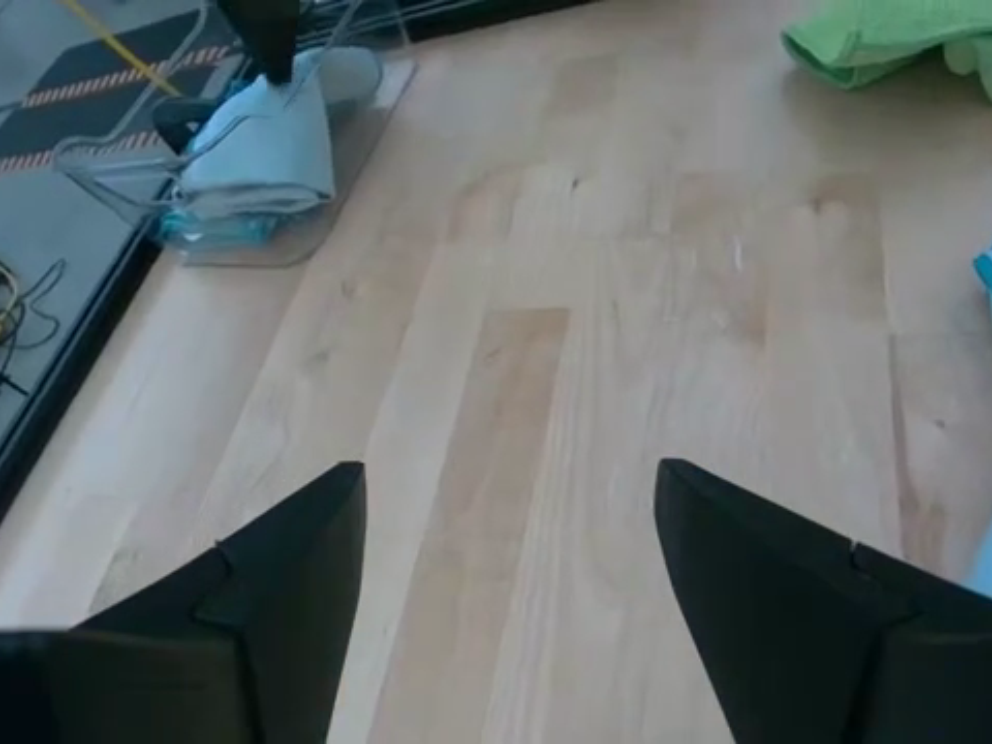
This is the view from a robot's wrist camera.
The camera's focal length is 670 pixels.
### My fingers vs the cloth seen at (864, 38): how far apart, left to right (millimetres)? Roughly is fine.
188 millimetres to the right

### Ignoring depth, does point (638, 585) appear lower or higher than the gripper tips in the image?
lower

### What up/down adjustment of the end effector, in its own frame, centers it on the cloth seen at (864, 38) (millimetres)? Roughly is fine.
101 millimetres up

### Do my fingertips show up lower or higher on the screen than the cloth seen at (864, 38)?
lower

